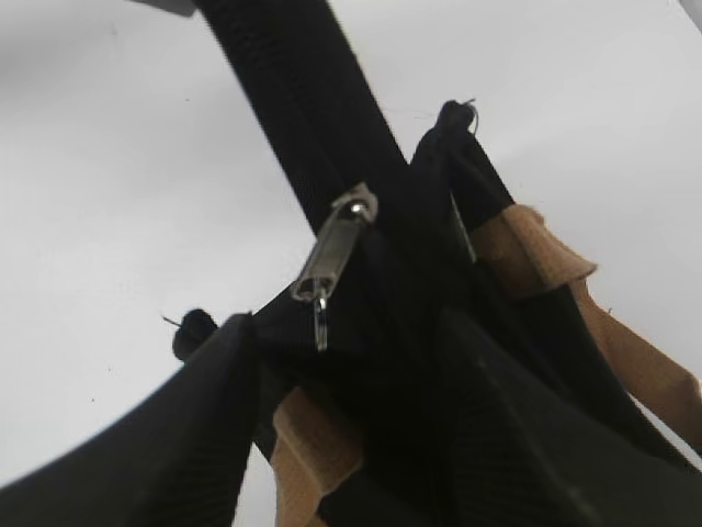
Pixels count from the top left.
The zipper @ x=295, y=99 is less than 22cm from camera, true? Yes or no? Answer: yes
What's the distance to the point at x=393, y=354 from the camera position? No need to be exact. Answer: 13cm
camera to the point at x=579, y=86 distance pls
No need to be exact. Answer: 35cm
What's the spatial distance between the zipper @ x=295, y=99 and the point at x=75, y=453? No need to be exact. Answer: 7cm
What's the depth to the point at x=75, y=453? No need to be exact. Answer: 7cm
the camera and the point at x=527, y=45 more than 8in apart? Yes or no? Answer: yes
